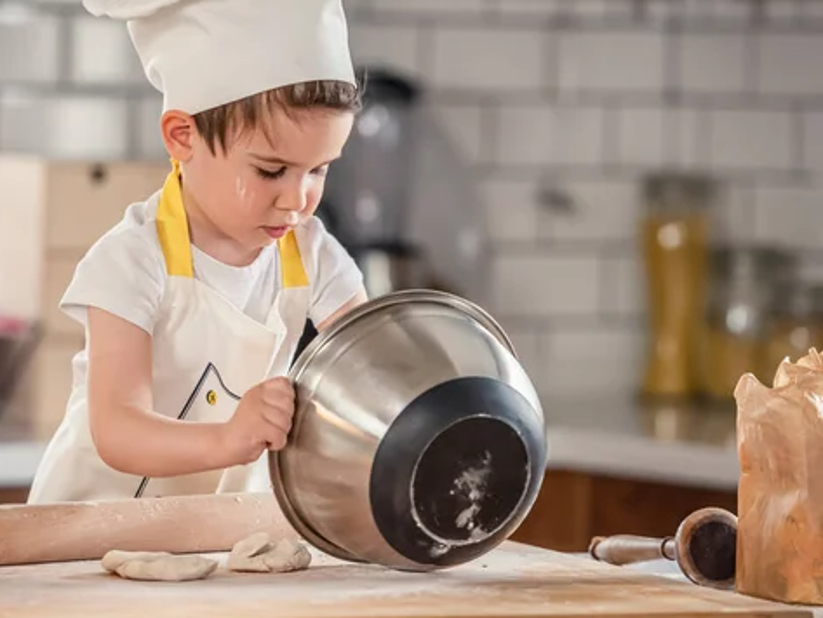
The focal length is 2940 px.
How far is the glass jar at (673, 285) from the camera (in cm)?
499.5
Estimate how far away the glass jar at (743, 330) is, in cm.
498.1
